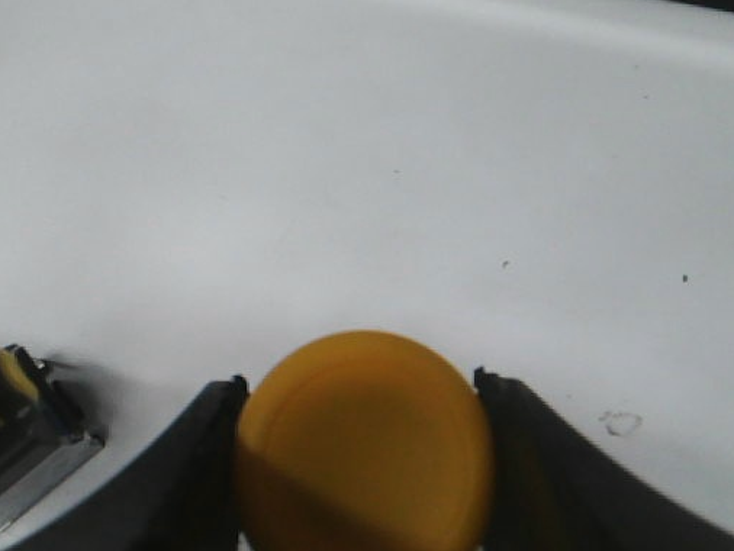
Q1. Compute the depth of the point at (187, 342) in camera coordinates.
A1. Approximately 7.2 inches

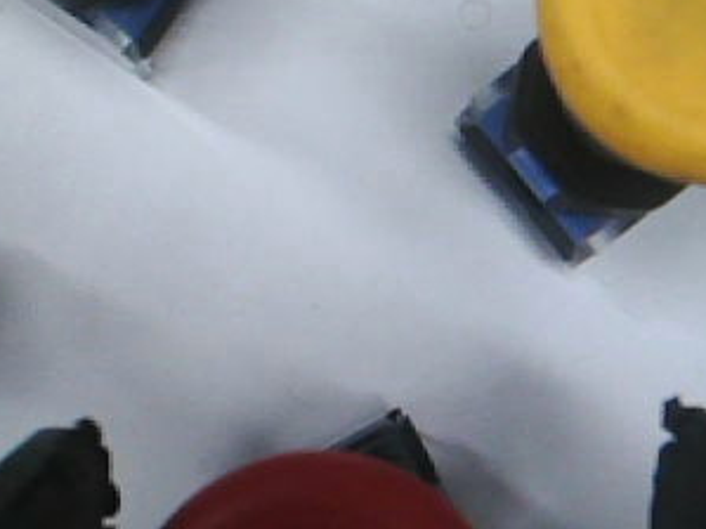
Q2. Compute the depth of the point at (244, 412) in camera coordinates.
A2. Approximately 7.3 inches

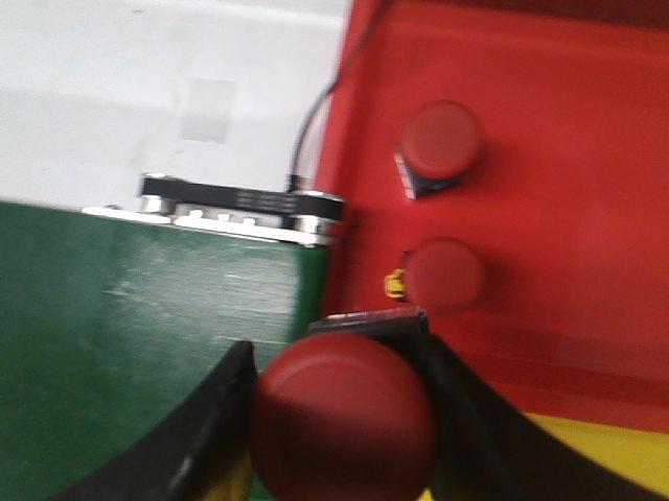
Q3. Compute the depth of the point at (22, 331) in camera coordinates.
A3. Approximately 10.2 inches

